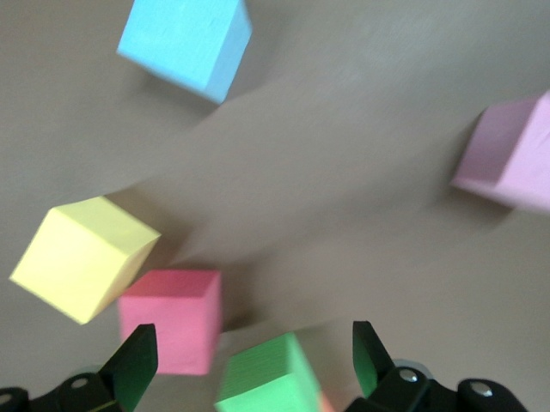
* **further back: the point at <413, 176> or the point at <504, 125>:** The point at <413, 176>
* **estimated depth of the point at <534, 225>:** 0.274 m
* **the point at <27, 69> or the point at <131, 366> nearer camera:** The point at <131, 366>
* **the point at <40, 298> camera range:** 0.295 m
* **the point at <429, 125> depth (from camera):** 0.265 m
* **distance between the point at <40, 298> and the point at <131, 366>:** 0.234 m
